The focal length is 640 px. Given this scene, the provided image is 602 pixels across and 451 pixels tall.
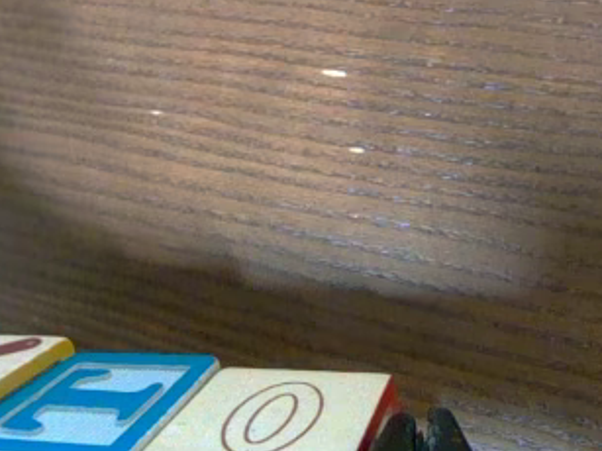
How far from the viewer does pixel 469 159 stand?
0.422 ft

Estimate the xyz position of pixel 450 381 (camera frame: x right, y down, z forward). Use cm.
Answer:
(3.1, 3.2, 12.7)

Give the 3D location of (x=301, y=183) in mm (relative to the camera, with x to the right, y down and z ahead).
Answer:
(1, -9, 144)

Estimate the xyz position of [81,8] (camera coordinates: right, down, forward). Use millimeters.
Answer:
(-54, -55, 172)

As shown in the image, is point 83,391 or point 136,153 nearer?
point 83,391

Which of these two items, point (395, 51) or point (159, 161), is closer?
point (395, 51)

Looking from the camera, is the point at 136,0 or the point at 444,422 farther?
the point at 136,0

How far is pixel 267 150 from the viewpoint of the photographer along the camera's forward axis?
0.147 m

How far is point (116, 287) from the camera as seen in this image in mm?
161

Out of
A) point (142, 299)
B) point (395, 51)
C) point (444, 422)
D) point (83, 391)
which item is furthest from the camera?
point (142, 299)

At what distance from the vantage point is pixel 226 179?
0.496ft

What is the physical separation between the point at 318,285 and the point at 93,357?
0.046m

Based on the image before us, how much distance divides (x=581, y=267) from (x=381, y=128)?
5.1 cm

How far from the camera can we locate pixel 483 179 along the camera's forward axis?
0.417ft

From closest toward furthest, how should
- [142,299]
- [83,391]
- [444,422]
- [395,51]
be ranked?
[444,422] < [83,391] < [395,51] < [142,299]

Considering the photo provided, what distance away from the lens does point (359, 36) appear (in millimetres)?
140

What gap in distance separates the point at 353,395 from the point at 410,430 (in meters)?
0.016

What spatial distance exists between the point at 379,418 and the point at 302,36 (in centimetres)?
8.8

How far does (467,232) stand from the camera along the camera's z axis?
0.419 feet

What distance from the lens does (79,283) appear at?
0.166 metres

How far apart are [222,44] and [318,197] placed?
0.145 ft

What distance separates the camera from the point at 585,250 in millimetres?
118
